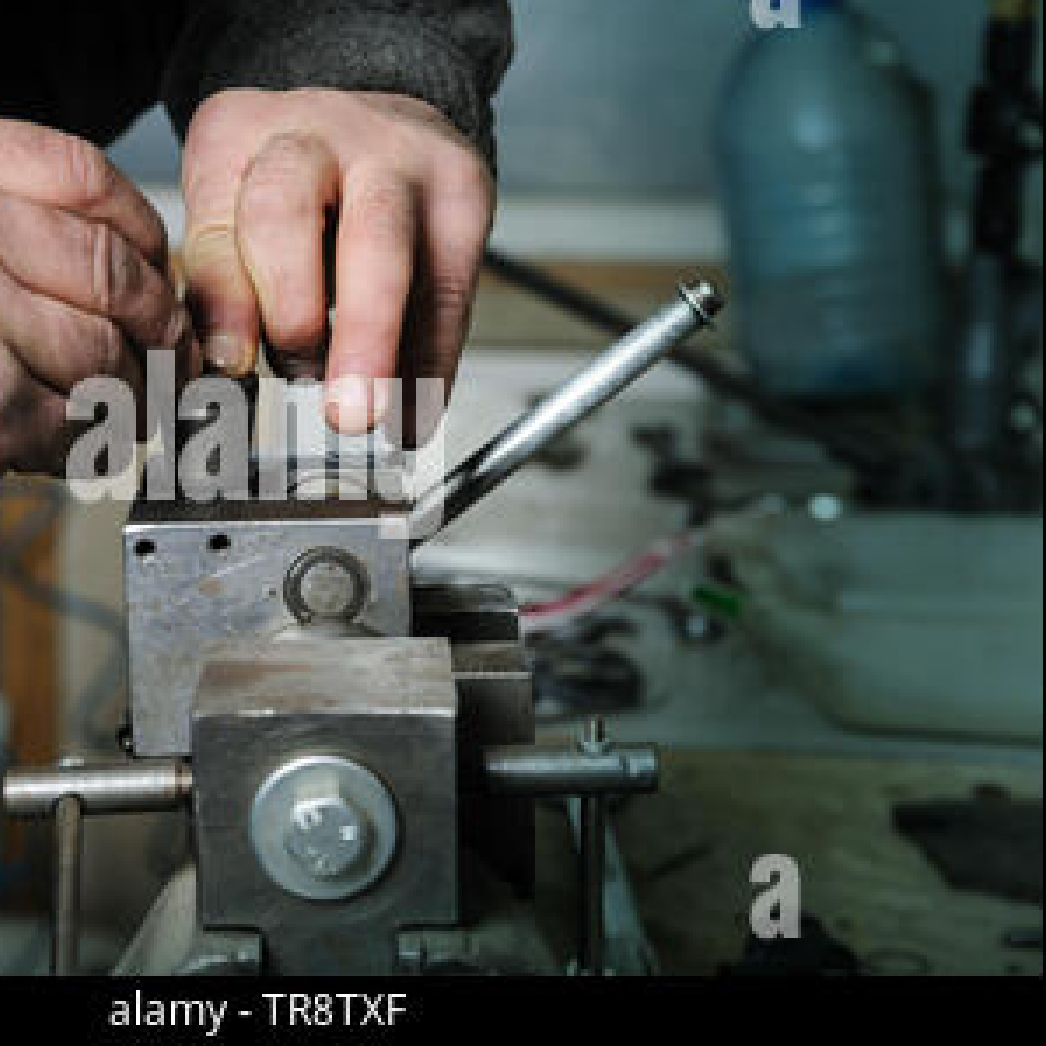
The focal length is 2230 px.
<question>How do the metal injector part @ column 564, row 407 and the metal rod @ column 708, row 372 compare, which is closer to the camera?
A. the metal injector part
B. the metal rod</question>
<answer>A. the metal injector part</answer>
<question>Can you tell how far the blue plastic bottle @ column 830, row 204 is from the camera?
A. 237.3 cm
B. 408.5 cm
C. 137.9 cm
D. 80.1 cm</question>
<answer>C. 137.9 cm</answer>
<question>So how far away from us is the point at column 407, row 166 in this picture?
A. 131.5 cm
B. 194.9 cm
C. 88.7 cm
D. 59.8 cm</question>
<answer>D. 59.8 cm</answer>
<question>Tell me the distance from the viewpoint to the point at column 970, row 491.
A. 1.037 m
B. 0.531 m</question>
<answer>A. 1.037 m</answer>
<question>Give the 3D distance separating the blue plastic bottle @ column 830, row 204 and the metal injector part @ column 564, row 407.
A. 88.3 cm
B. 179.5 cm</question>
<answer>A. 88.3 cm</answer>
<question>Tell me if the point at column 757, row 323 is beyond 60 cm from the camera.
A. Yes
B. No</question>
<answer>A. Yes</answer>
